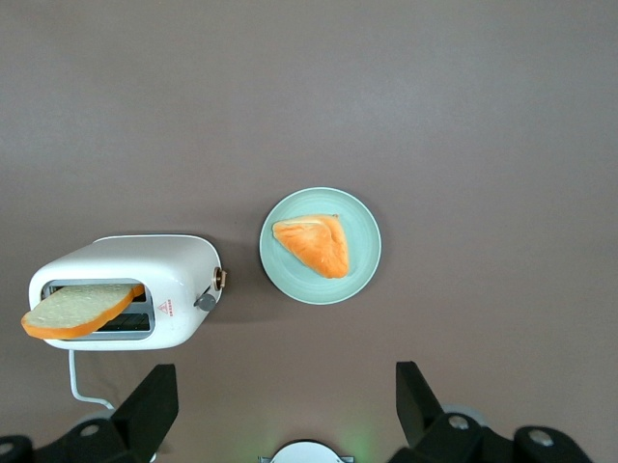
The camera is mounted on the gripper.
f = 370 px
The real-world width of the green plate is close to 199 millimeters.
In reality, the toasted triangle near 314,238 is 95 millimeters wide.
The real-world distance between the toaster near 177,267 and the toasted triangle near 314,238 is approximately 206 millimeters.
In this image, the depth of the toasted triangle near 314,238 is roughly 583 millimeters.
